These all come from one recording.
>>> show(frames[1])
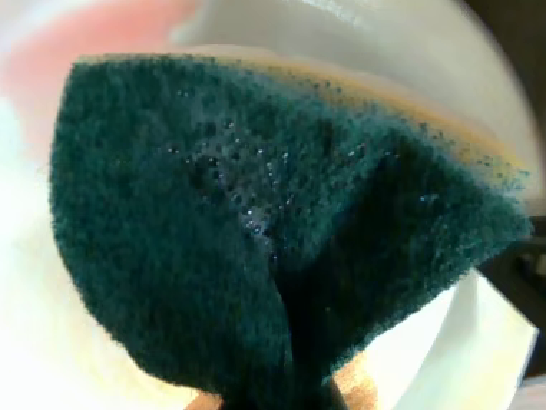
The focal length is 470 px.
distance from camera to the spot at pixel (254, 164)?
It's roughly 7.4 centimeters from the lens.
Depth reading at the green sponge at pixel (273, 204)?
7.5 centimeters, roughly.
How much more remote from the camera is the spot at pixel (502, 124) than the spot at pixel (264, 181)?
7.3 centimeters behind.
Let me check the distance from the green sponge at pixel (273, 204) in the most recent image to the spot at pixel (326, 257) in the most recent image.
~1.2 centimeters
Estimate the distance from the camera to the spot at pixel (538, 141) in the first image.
I'd estimate 15.7 centimeters.
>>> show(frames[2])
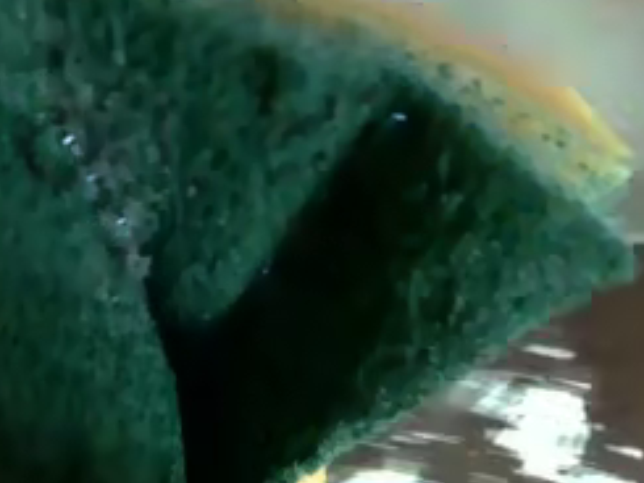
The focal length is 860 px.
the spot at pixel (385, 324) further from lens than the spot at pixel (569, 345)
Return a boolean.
false
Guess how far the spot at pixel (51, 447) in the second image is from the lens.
I'd estimate 6.9 centimeters.
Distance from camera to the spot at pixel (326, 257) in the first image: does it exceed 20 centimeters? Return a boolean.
false
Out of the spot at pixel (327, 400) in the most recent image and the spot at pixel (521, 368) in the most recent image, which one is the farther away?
The farther one is the spot at pixel (521, 368) in the most recent image.
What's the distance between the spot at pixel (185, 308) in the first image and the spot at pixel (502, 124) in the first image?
My estimate is 12.2 centimeters.
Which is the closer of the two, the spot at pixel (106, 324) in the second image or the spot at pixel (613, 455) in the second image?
Should be the spot at pixel (106, 324) in the second image.
